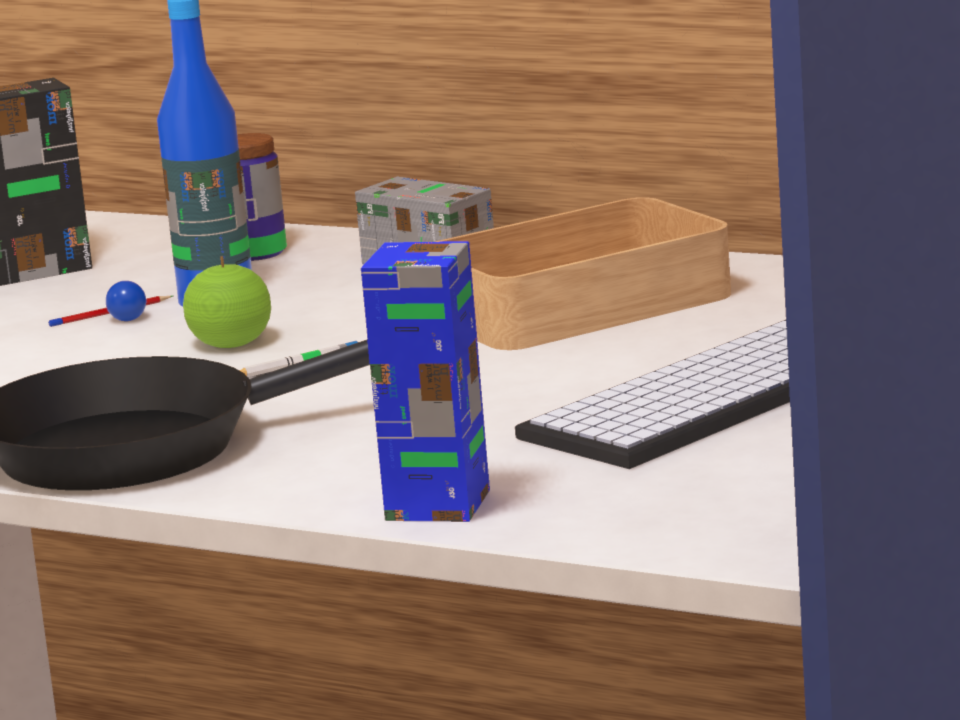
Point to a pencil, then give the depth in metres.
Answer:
(97, 312), 2.847 metres

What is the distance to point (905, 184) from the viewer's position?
2.106 metres

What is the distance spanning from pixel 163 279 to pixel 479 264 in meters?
0.370

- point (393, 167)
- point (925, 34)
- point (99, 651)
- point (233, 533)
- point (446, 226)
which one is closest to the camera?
point (925, 34)

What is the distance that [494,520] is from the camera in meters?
2.227

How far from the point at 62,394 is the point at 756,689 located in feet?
2.886

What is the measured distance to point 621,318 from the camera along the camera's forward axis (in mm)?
2683

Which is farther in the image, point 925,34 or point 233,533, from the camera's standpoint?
point 233,533

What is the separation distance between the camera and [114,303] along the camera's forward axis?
9.204 feet

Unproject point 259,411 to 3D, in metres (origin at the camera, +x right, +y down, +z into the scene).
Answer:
(-0.192, 0.045, 2.527)

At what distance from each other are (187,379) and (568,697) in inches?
31.14

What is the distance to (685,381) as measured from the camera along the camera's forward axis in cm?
245.8

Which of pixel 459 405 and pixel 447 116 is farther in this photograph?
pixel 447 116

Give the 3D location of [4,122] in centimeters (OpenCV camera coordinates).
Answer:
(-48.3, -24.1, 294.5)

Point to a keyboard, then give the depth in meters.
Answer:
[671, 403], 2.405 meters

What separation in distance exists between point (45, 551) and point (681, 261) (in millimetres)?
1076

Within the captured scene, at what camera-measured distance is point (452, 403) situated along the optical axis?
7.215ft

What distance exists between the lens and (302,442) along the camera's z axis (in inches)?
96.00

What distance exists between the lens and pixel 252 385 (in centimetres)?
246.2
